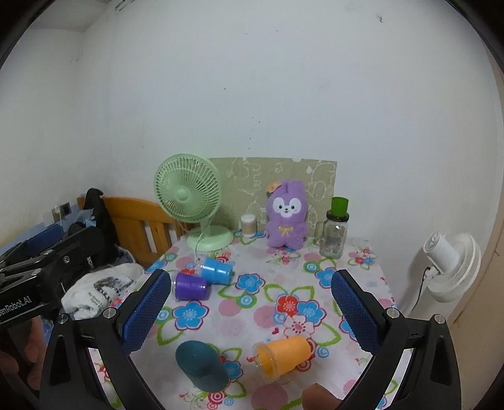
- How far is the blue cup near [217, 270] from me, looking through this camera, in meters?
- 0.465 meters
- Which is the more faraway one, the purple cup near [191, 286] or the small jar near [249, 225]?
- the small jar
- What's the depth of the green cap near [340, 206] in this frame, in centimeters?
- 51.4 centimeters
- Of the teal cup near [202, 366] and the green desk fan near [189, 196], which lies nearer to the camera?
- the teal cup
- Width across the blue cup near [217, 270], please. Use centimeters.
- 8.4 centimeters
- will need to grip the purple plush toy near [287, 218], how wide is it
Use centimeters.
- 13.6 centimeters
